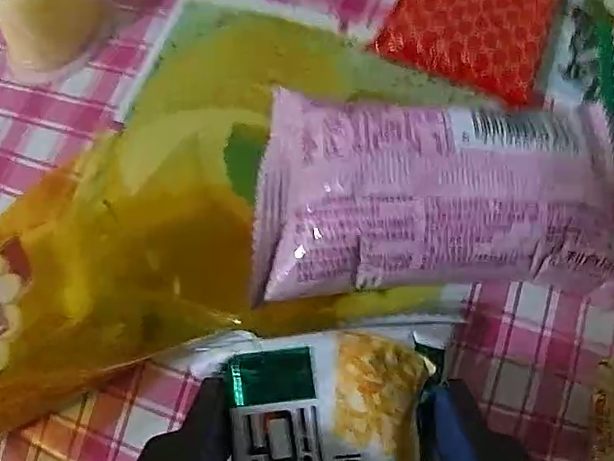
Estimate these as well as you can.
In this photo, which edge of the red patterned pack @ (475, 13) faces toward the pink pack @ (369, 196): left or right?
left
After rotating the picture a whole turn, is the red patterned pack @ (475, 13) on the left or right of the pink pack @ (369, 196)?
right
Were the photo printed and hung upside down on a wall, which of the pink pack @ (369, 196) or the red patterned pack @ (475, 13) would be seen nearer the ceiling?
the pink pack
